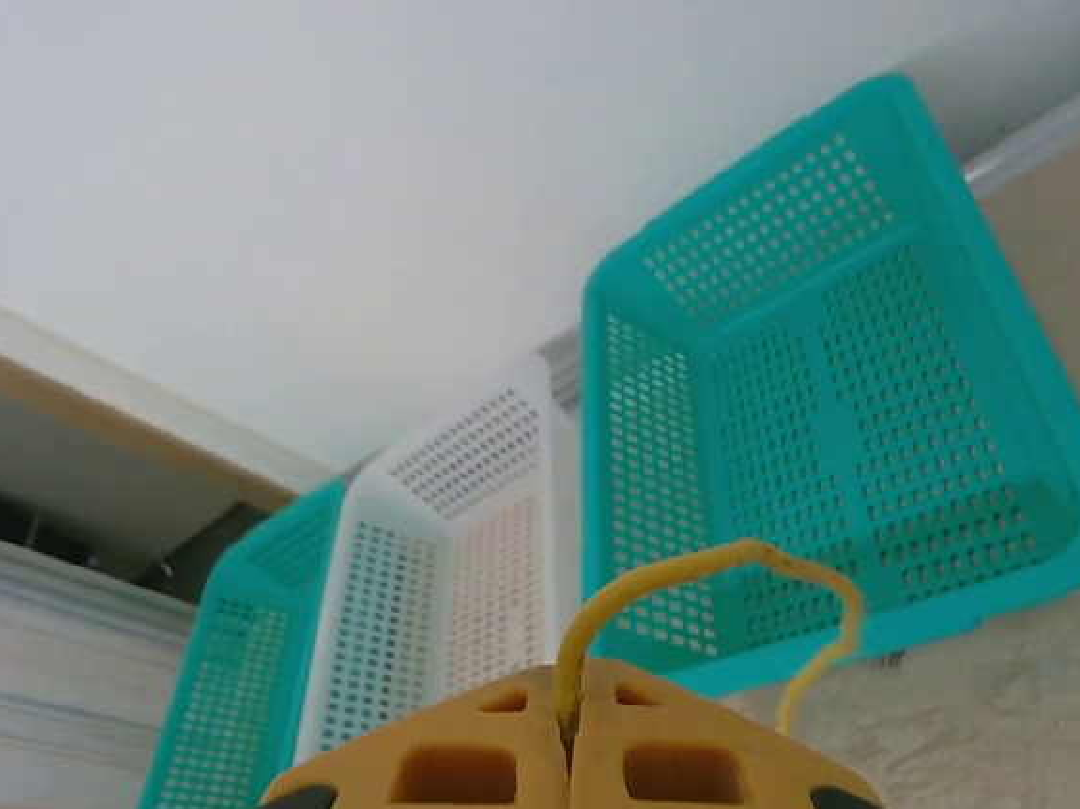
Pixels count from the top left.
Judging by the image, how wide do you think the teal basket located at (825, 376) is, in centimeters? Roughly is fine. Approximately 26 cm.
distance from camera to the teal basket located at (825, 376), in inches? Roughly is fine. Approximately 20 in.
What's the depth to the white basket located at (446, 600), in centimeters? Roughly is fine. Approximately 69 cm.
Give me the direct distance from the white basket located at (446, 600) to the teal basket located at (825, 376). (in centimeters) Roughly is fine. Approximately 39 cm.
